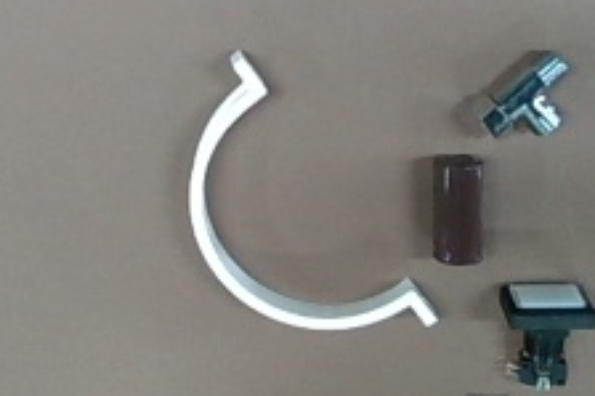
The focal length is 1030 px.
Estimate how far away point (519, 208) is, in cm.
62.6
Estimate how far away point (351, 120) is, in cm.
62.3
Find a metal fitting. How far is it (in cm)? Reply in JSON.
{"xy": [529, 91], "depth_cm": 59.6}
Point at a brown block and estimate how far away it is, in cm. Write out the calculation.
Location: (460, 208)
Edges: (458, 155), (458, 264)
Apparent size = 264 − 155 = 109 px
True size ≈ 6.5 cm
Depth = focal length × true size / apparent size = 1030 × 6.5 / 109 = 61.4 cm
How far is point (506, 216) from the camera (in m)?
0.628
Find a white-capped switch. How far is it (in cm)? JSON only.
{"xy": [545, 312], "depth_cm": 60.5}
